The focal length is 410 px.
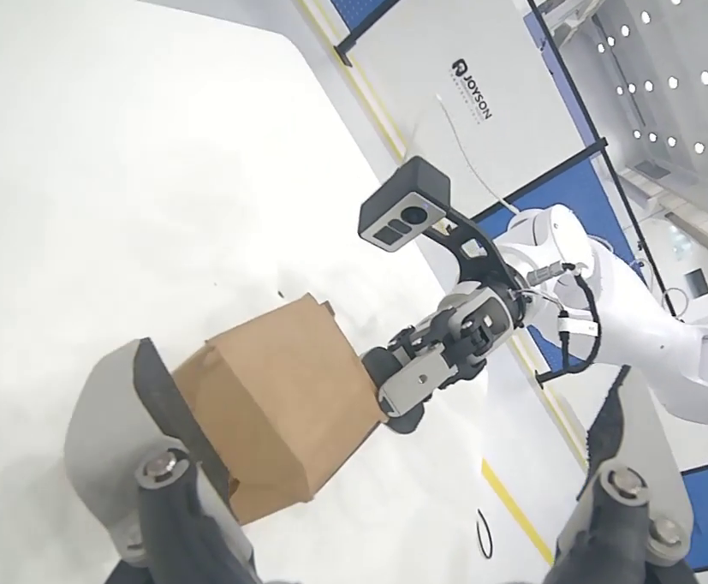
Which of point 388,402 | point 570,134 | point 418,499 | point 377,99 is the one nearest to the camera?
point 388,402

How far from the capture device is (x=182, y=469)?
76 millimetres

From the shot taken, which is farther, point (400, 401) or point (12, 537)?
point (400, 401)

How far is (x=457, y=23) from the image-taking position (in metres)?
2.555

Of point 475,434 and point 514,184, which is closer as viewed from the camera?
point 475,434

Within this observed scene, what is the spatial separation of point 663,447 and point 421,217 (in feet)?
0.711

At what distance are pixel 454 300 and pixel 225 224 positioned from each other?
7.14 inches

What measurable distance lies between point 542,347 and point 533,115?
1.725 m

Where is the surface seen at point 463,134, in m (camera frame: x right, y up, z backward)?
(0.722, 1.031, -2.770)

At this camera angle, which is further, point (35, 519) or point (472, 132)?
point (472, 132)

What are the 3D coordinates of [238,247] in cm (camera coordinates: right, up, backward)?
(-8.7, 3.2, -32.9)

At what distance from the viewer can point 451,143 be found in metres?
2.820

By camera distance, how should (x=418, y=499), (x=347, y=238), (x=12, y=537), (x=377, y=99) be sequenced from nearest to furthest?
(x=12, y=537), (x=418, y=499), (x=347, y=238), (x=377, y=99)

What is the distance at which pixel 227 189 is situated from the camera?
0.352 meters

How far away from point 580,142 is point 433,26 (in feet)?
3.760

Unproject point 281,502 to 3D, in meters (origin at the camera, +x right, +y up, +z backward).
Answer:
(-0.033, -0.093, -0.175)

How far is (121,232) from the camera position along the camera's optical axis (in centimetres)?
25.6

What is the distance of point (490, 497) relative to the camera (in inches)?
67.60

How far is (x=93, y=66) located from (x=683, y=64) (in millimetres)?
7428

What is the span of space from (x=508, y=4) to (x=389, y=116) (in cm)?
93.5

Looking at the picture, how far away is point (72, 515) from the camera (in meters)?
0.167

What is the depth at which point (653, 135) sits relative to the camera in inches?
225.46

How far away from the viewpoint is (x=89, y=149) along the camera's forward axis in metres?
0.267
